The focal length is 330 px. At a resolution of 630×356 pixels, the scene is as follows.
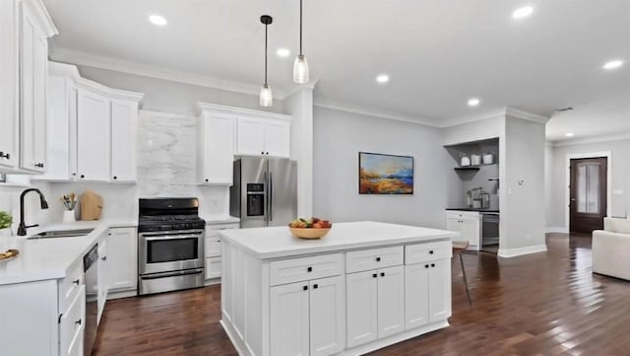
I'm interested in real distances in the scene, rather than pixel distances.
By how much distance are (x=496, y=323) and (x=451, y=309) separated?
0.40m

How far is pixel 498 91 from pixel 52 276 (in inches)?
229

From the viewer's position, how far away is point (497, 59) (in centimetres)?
395

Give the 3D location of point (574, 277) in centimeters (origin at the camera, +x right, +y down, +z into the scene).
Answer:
(371, 142, 468)

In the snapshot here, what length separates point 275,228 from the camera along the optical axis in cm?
314

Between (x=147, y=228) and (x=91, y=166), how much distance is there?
91 cm

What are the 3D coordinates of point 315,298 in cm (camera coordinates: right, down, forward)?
(0, 82, 222)

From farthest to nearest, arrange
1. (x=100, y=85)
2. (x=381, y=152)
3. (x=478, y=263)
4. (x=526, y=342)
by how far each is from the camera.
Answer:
(x=381, y=152), (x=478, y=263), (x=100, y=85), (x=526, y=342)

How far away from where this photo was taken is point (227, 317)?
9.36ft

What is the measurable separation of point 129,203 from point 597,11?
17.5ft

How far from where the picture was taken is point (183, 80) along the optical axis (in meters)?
4.51

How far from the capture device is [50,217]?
12.0 feet

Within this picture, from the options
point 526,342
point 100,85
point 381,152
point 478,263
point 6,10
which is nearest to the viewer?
point 6,10

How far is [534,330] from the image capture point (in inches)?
114

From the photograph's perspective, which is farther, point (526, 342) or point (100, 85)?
point (100, 85)

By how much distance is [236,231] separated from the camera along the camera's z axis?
290 centimetres

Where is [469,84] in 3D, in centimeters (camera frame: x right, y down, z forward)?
(230, -140, 488)

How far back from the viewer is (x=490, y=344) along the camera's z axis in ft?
8.64

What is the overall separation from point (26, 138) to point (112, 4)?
152 cm

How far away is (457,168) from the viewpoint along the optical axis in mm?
7676

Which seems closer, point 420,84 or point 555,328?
point 555,328

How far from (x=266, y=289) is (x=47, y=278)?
110 centimetres
